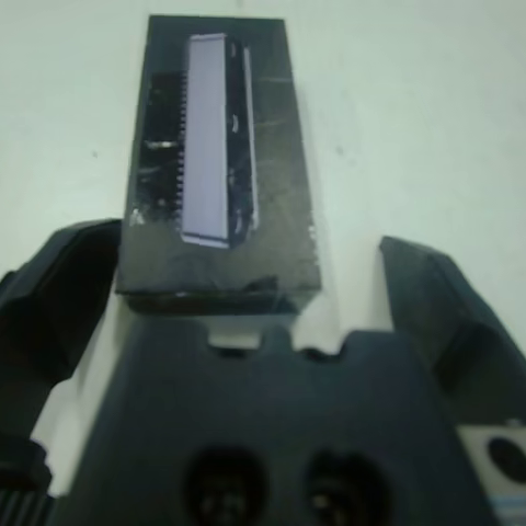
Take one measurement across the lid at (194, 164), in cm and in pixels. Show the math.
True size ≈ 5.5 cm
Edge pixels: (131, 164), (306, 166)
Size in pixels = √((306 − 131)² + (166 − 164)²) = 175 px
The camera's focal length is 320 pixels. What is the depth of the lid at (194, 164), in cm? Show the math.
Depth = focal length × true size ÷ size in pixels = 320 × 5.5 ÷ 175 = 10.1 cm
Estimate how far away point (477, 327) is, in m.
0.069
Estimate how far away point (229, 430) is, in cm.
4.3
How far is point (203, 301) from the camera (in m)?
0.086
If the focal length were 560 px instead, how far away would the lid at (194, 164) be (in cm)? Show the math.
Depth = focal length × true size ÷ size in pixels = 560 × 5.5 ÷ 175 = 17.6 cm
